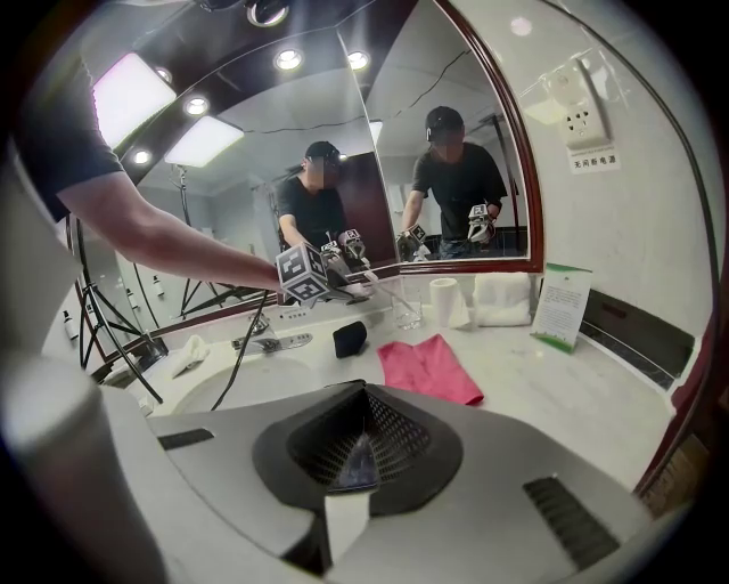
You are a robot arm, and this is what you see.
**Question:** Camera-to-point <508, 387> range?
**Answer:** 194 millimeters

**Question:** Point <277, 375> or point <215, 340>: which one is farther away from the camera?
**Answer:** Point <215, 340>

**Question:** How much further from the lens than point <399, 408> is point <447, 317>?
**Answer:** 303 millimeters

**Question:** distance point <399, 408> and point <215, 340>
**Answer:** 825 millimeters

**Question:** From the camera, how far is point <409, 301>?
**Answer:** 539 millimeters

**Question:** how far is point <409, 301> from point <314, 359> in real life
**Answer:** 330 millimeters

**Question:** how far is point <277, 375> from point <508, 387> in real life
**Answer:** 453 millimeters

